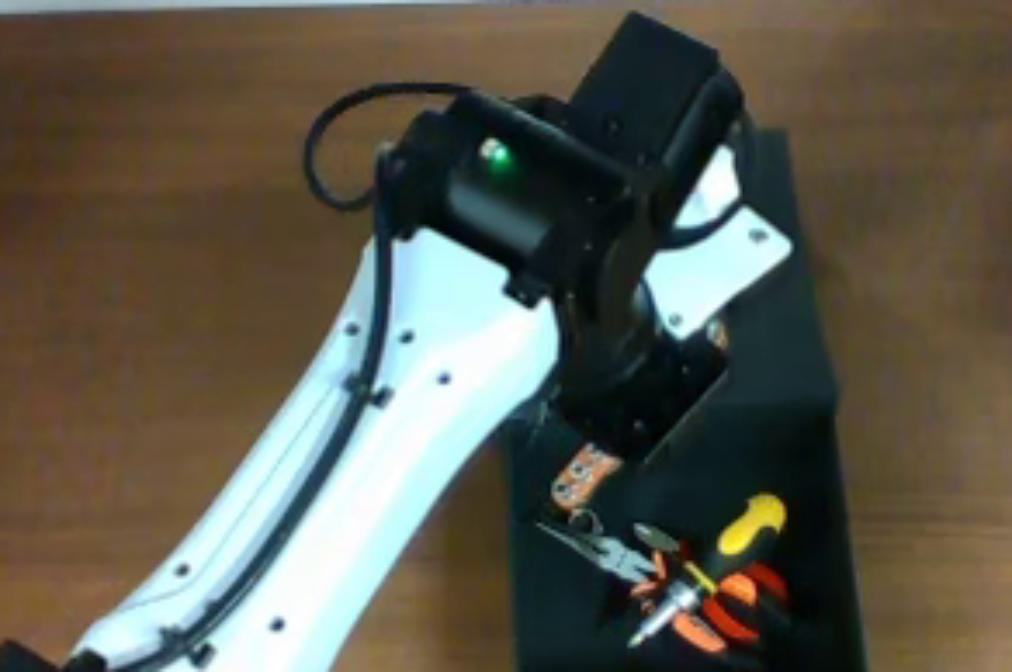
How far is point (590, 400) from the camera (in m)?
0.68
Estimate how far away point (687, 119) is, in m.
0.60
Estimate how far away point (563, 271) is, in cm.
50.1
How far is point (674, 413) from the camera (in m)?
0.67
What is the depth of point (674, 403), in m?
0.68
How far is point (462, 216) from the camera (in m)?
0.51
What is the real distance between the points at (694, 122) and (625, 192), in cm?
9.2
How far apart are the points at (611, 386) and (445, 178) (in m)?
0.17
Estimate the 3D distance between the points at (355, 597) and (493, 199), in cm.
13.5
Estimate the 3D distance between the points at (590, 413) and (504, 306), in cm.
19.1
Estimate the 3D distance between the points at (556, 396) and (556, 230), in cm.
18.8
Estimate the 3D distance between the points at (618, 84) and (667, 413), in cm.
15.3
